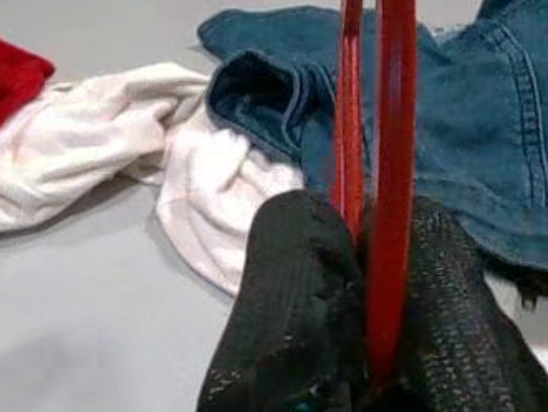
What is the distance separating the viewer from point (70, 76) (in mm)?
460

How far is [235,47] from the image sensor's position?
0.49 meters

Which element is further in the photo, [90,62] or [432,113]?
[90,62]

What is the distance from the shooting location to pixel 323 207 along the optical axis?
0.08 metres

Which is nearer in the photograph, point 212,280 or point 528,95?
point 212,280

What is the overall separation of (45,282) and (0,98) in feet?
0.47

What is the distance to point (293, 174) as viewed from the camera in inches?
12.17

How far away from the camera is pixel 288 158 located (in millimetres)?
317

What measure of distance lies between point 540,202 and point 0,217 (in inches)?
9.30

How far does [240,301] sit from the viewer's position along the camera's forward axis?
0.07 metres

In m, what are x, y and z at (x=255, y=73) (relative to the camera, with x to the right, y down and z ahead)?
(-0.010, -0.068, 0.346)

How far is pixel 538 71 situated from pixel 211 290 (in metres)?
0.21

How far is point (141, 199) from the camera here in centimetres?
33.5

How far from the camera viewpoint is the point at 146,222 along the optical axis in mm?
319

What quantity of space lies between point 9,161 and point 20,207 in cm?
3.4

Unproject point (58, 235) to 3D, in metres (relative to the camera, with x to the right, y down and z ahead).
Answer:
(-0.096, 0.013, 0.310)

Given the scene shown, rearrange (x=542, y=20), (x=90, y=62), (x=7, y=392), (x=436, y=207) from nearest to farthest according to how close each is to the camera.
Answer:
(x=436, y=207) < (x=7, y=392) < (x=542, y=20) < (x=90, y=62)

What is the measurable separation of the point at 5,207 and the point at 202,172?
0.287ft

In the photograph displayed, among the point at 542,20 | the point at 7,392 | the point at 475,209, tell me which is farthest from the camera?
the point at 542,20

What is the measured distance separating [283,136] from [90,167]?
91 millimetres

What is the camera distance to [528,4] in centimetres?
40.6

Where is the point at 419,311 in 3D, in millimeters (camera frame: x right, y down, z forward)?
(14, 10, 64)

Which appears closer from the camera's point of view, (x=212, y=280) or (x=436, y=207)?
(x=436, y=207)
